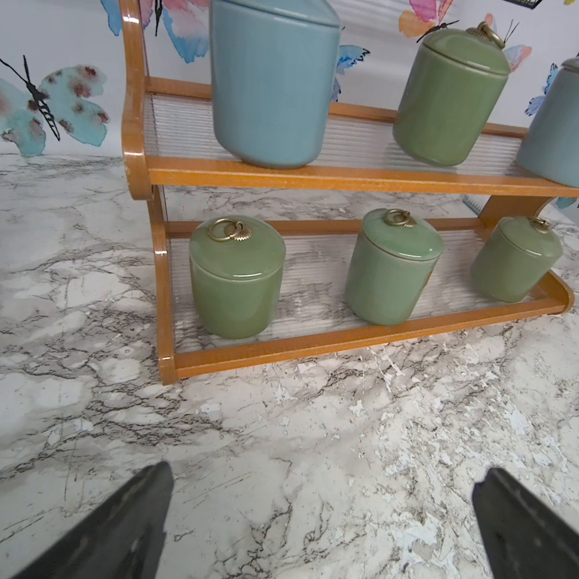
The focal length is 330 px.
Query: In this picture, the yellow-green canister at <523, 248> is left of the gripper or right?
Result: The yellow-green canister at <523, 248>? right.
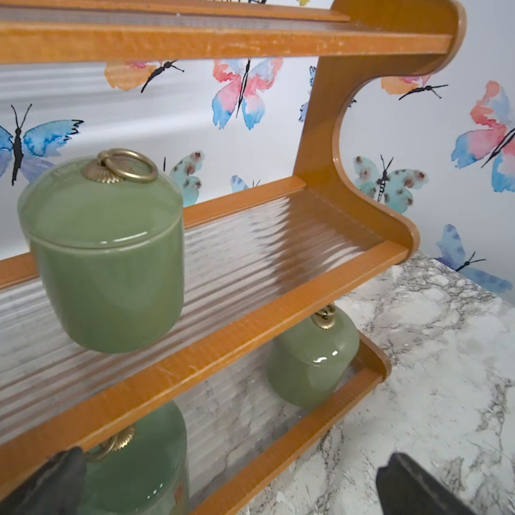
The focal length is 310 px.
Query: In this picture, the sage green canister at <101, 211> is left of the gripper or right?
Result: The sage green canister at <101, 211>? left.
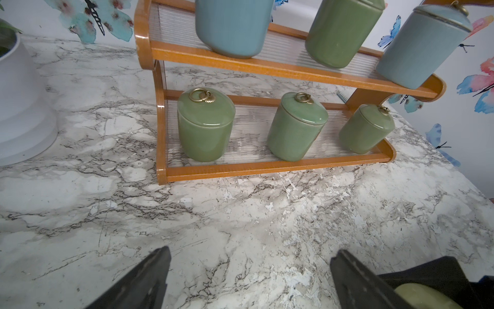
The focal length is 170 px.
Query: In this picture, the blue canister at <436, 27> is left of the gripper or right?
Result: The blue canister at <436, 27>? right.
